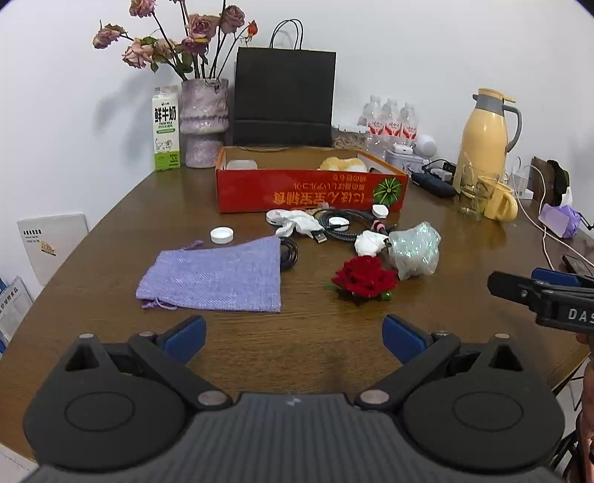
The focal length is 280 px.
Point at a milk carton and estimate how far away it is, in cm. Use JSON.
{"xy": [166, 106], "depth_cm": 59.8}
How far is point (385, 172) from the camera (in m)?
0.527
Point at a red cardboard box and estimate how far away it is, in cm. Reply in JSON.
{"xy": [287, 180], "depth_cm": 41.5}
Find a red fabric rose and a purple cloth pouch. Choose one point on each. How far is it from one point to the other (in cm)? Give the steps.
Red fabric rose: pixel (362, 275), depth ≈ 25.6 cm
Purple cloth pouch: pixel (240, 277), depth ≈ 26.7 cm
Offset across the image ≈ 11.7 cm
Depth offset = 26.7 - 25.6 = 1.1 cm
Straight-line distance = √(offset across the image² + depth offset²) = √(11.7² + 1.1²) = 11.8 cm
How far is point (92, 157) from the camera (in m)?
0.701
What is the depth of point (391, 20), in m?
0.605
